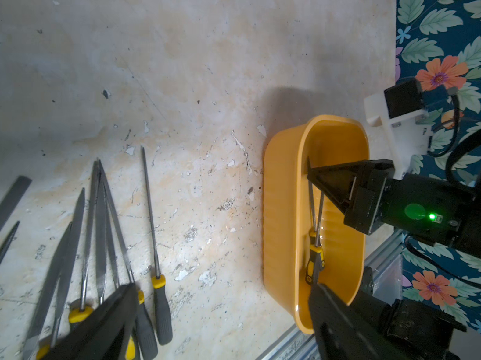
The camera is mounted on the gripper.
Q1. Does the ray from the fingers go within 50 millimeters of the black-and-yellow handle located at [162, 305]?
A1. nope

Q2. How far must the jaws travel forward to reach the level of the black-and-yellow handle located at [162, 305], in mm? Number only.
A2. 59

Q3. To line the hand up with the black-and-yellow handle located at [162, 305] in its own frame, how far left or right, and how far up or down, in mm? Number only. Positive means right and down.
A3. -62, 100

